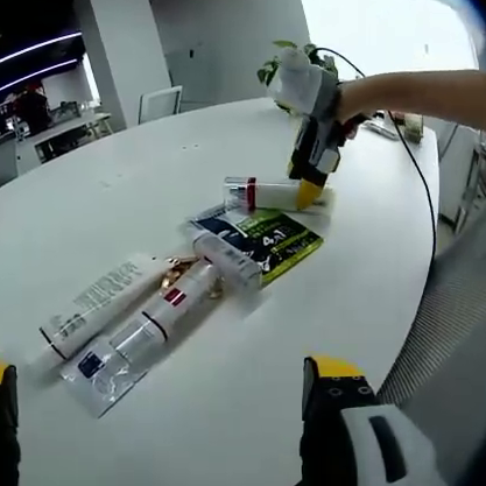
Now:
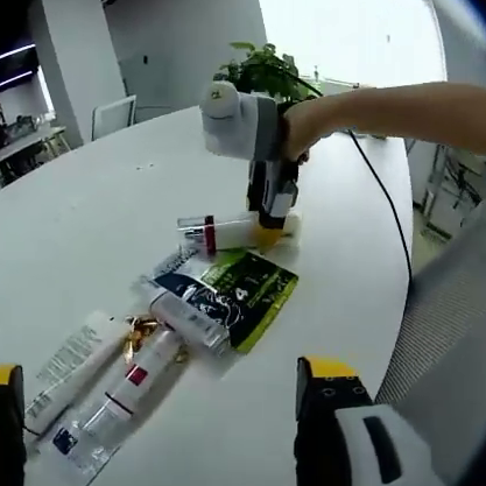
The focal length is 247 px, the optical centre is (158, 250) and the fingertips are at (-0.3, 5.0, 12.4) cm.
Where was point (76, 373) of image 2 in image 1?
[114, 299]
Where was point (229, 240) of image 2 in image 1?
[267, 201]
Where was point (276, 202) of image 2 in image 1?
[323, 156]
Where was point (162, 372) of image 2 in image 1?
[198, 301]
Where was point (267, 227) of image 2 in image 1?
[309, 181]
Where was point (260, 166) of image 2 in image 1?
[312, 127]
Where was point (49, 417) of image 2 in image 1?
[80, 340]
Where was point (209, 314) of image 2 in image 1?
[243, 250]
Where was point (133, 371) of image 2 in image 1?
[172, 294]
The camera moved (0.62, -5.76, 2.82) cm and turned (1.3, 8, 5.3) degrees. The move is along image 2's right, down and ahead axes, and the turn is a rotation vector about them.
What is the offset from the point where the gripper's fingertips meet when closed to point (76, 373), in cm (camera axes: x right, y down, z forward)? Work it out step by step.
Same point in image 1: (114, 299)
Lens distortion: too large to triangulate
Depth ~ 20.4 cm
Right of the camera ~ -7.8 cm
Down from the camera ~ 11.7 cm
Offset = (right, down, depth) - fingertips = (-7.8, 11.7, 20.4) - (-0.3, 5.0, 12.4) = (-7.5, 6.7, 8.0) cm
If I closed now, would that point be between the fingertips? no
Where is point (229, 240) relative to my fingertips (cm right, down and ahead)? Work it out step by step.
Same point in image 1: (267, 201)
Lens distortion: too large to triangulate
Depth ~ 30.6 cm
Right of the camera ~ 9.0 cm
Down from the camera ~ -1.2 cm
Offset = (right, down, depth) - fingertips = (9.0, -1.2, 30.6) - (-0.3, 5.0, 12.4) = (9.3, -6.2, 18.2) cm
If I closed now, would that point be between the fingertips? no
